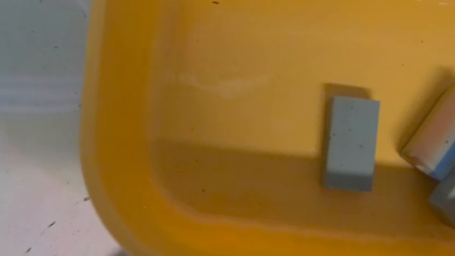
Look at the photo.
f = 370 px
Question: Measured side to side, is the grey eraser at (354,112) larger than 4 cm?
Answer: no

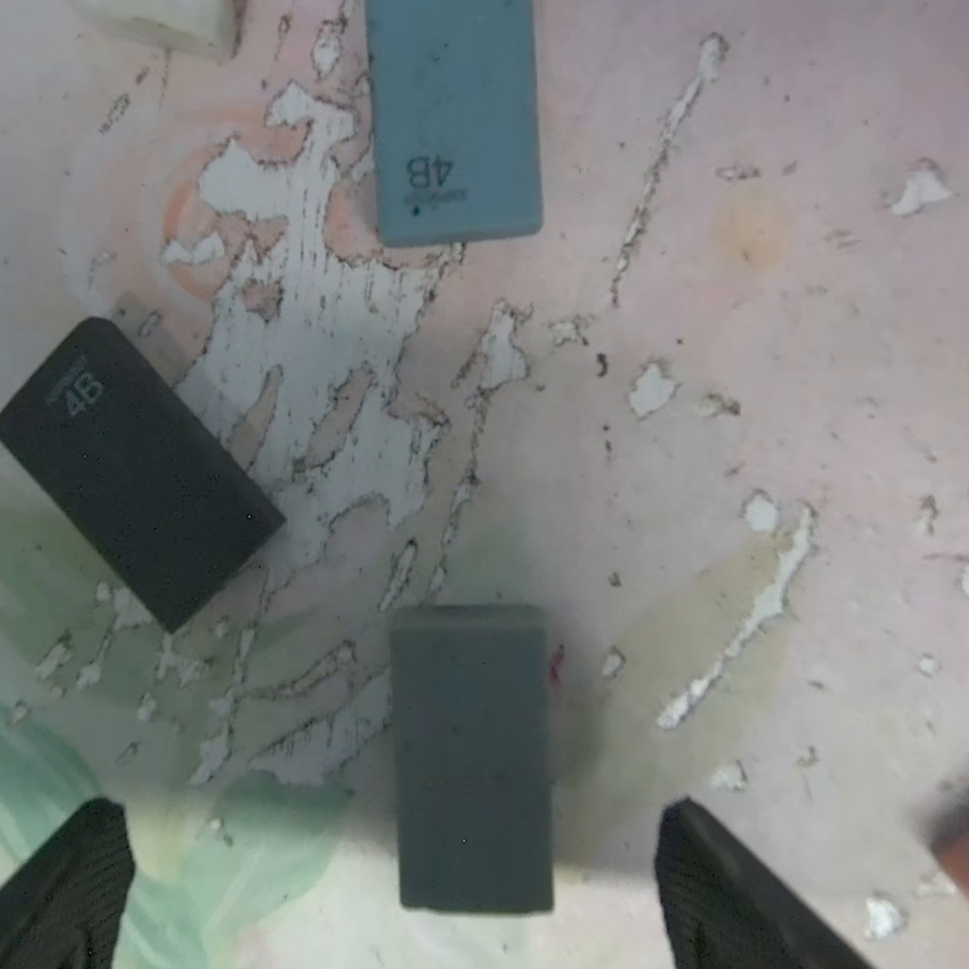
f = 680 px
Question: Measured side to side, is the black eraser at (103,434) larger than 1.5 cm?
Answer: yes

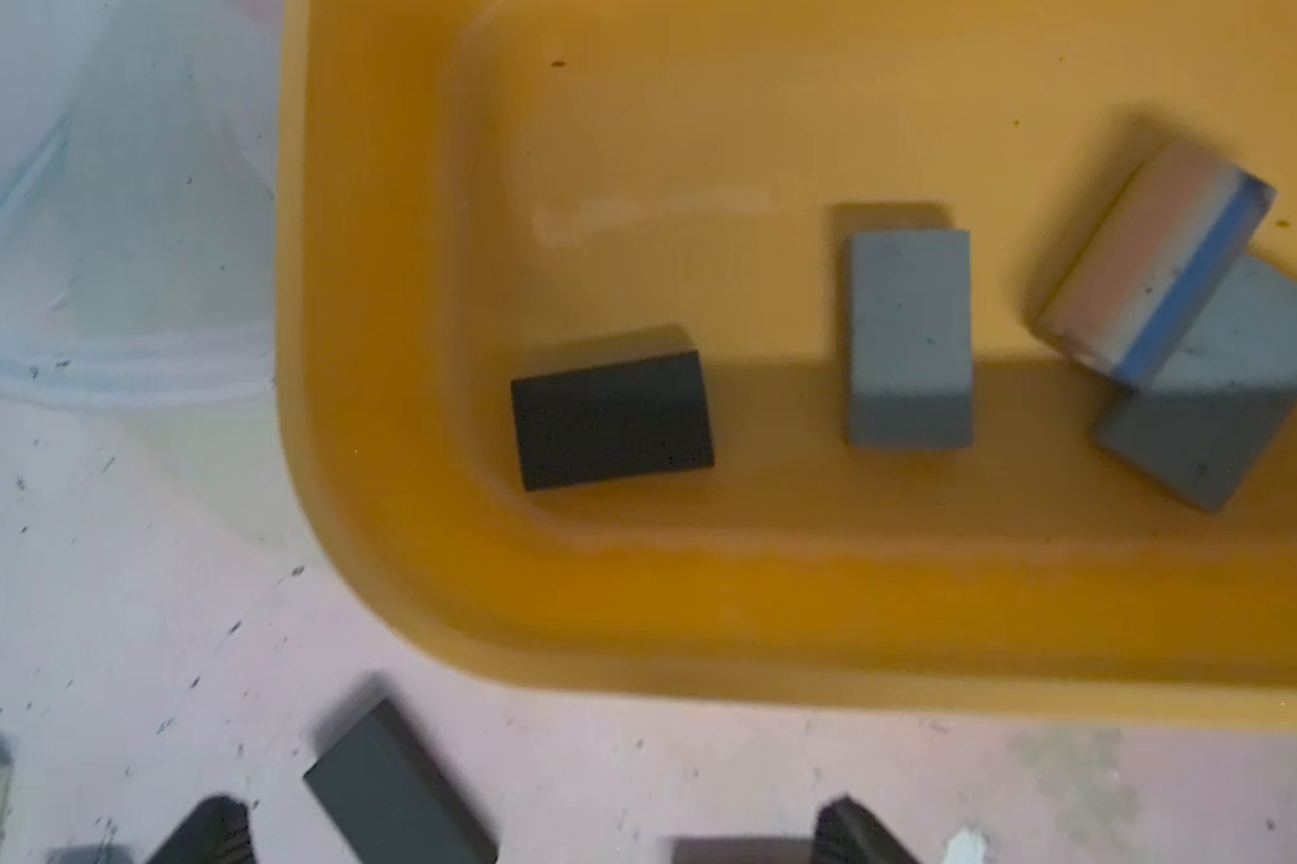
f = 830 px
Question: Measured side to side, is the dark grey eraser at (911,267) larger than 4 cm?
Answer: no

